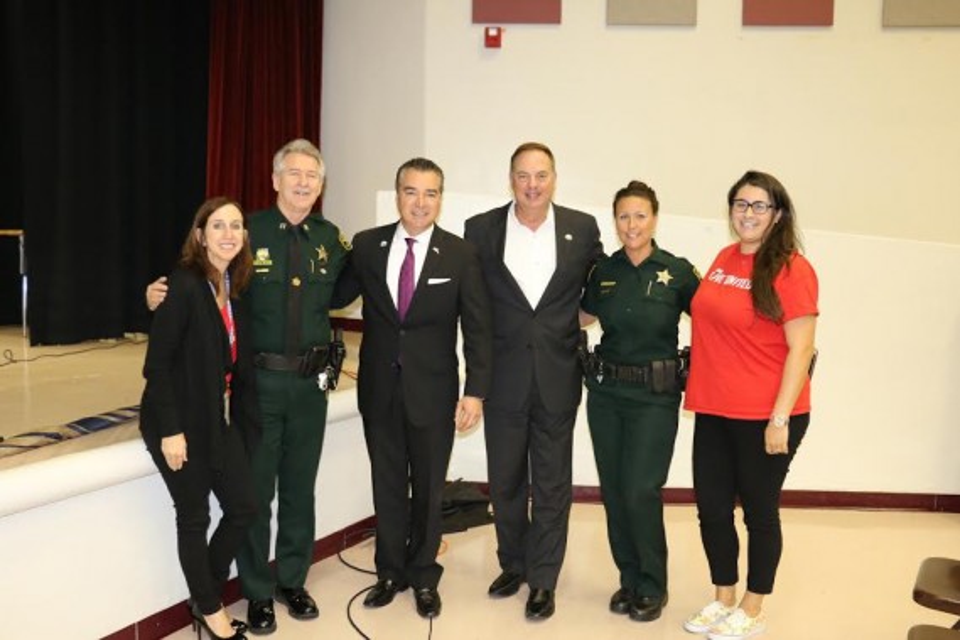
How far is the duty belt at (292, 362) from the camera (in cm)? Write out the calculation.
Opposite edges: (255, 364), (329, 356)
Physical size ≈ 24.5 cm
Size in the image = sqrt((329 - 255)^2 + (364 - 356)^2) = 74 px
Focal length ≈ 880 px
Depth = focal length * physical size / size in the image = 880 * 24.5 / 74 = 291.4 cm
